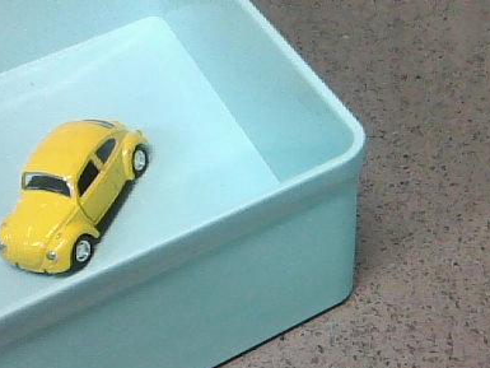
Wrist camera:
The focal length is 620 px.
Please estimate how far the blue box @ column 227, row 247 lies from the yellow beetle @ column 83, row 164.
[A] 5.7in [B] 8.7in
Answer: [A]
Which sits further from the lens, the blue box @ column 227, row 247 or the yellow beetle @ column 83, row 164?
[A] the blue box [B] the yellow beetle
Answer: [B]
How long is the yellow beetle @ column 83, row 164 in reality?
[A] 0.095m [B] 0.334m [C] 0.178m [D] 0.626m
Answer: [A]
